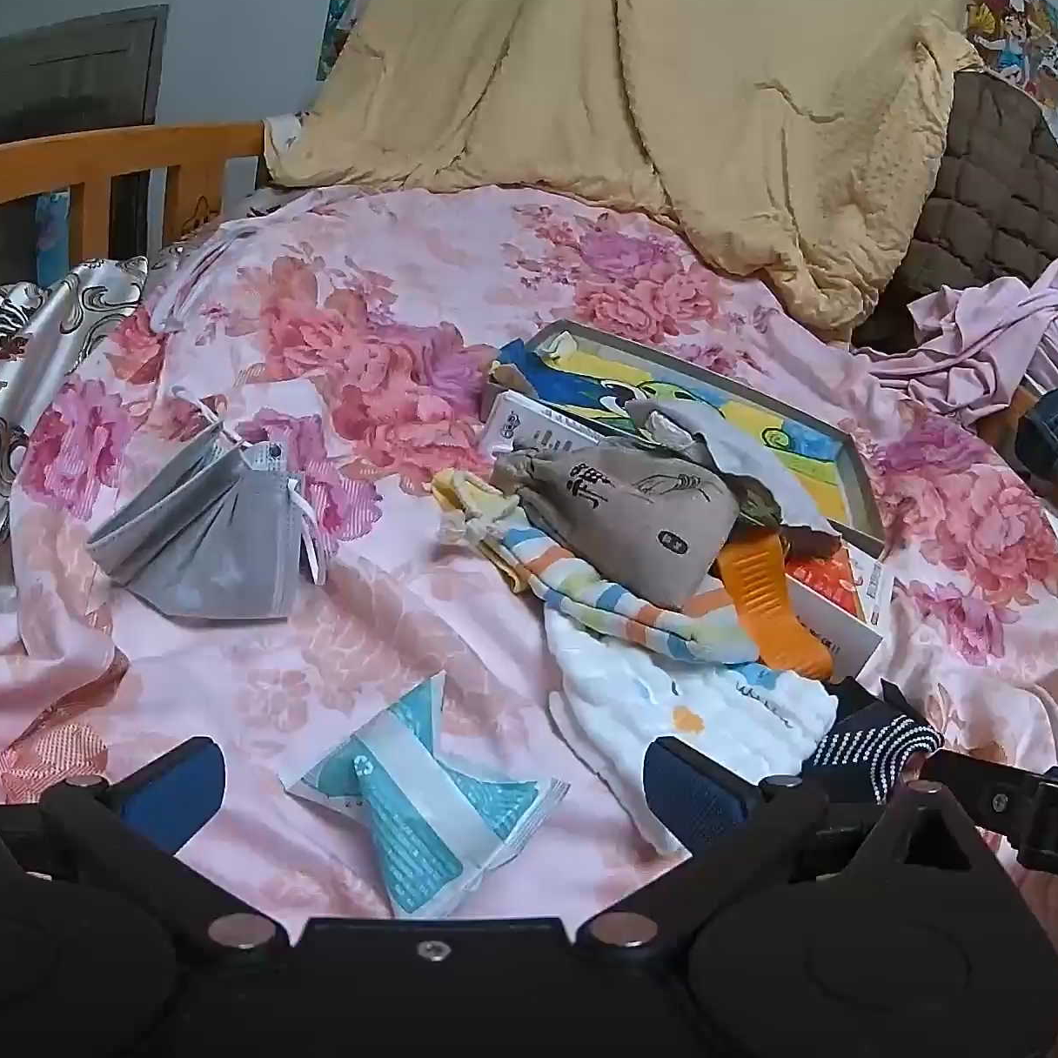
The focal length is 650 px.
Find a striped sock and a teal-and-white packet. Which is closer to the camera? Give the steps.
Striped sock: at (601, 597), depth ~ 29.0 cm
Teal-and-white packet: at (427, 797), depth ~ 20.6 cm
Compare the depths: 20.6 < 29.0
Closer to the camera: teal-and-white packet
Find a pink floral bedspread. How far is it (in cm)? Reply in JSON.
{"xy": [392, 353], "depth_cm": 47.4}
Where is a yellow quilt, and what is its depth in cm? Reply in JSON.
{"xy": [645, 110], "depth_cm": 89.3}
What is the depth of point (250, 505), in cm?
28.3
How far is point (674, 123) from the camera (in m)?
0.896
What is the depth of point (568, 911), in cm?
21.8
